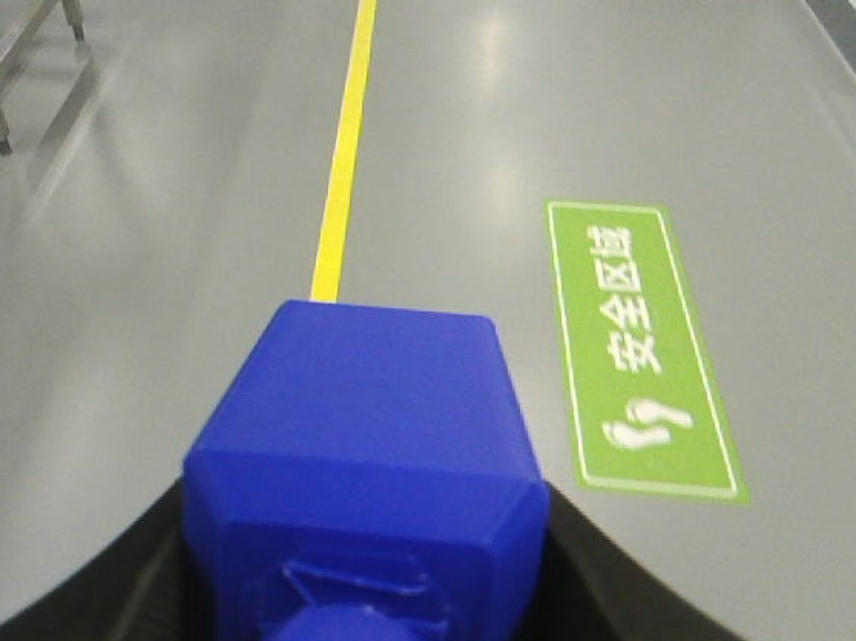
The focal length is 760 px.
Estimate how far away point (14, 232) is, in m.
1.688
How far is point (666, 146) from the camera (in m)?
2.038
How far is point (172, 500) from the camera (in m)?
0.110
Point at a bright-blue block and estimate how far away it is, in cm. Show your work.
Position in the image: (364, 486)
Edges: (184, 519), (545, 519)
Size in the image = 545 − 184 = 361 px
Physical size ≈ 4.7 cm
Distance = focal length × physical size / size in the image = 760 × 4.7 / 361 = 9.9 cm
